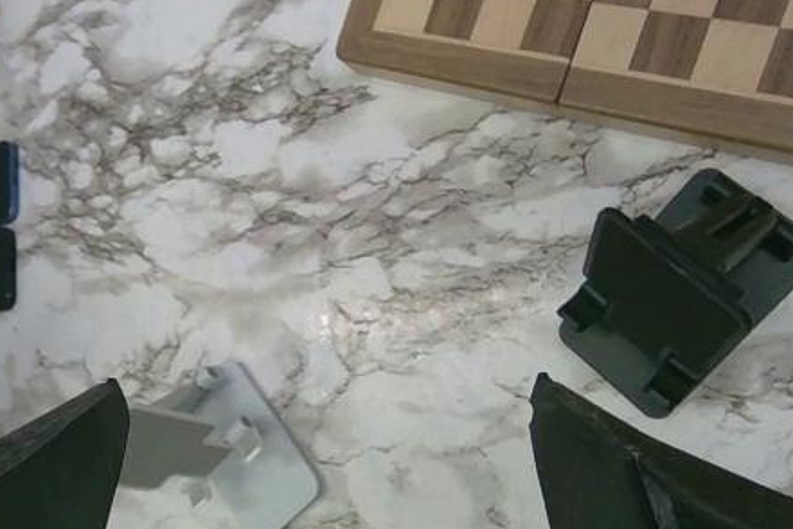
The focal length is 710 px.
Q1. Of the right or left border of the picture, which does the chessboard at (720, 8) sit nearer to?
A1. right

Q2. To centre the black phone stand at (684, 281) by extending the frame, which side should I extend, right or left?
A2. right

